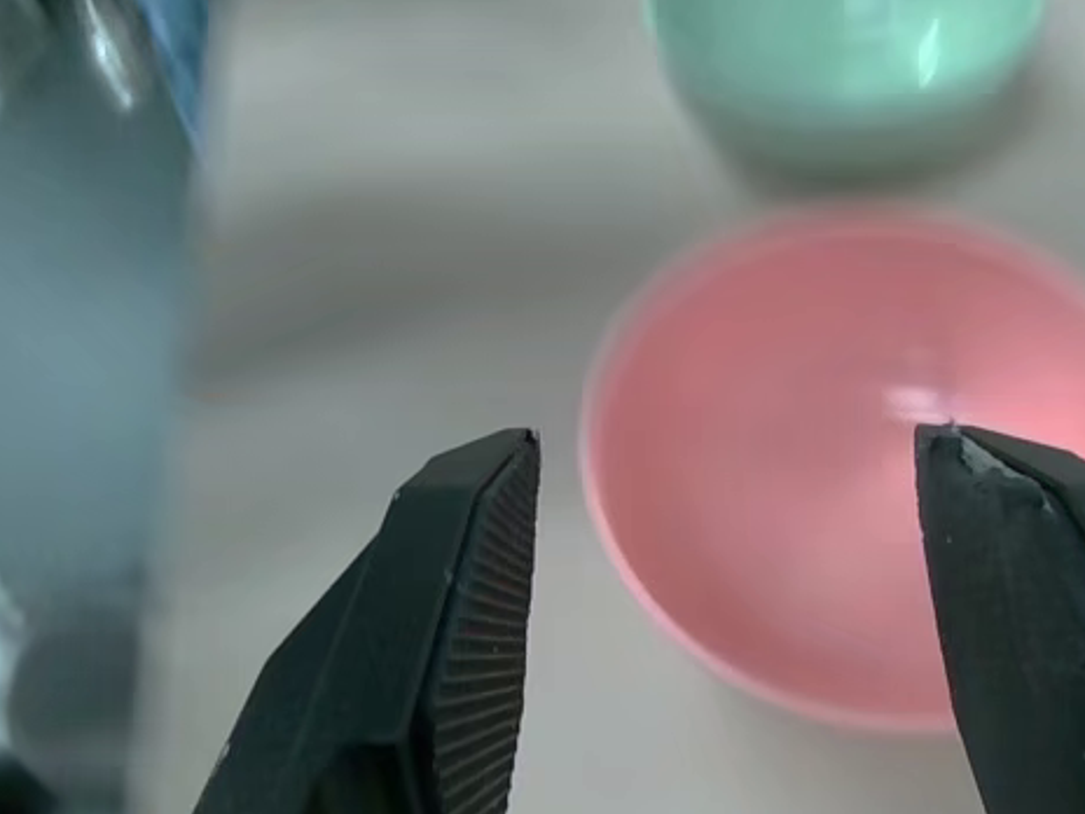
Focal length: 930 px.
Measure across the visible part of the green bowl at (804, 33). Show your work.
Physical size: about 13.2 cm
Edges: (651, 33), (1037, 33)
Size in pixels = 1037 - 651 = 386 px
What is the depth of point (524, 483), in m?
0.093
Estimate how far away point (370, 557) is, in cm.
7.0
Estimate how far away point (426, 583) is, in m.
0.067
